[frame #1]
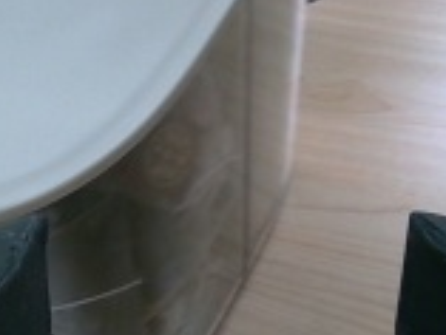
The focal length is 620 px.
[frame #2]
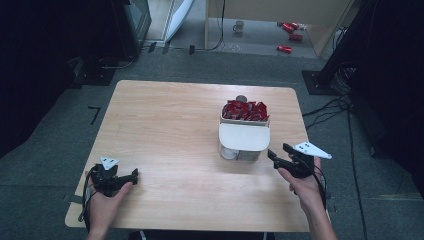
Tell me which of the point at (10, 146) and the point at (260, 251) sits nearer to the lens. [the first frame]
point at (10, 146)
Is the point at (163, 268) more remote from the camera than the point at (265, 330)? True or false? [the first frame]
false
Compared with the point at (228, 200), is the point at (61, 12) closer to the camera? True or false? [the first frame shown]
true
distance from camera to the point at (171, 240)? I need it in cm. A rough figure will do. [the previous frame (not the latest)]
16
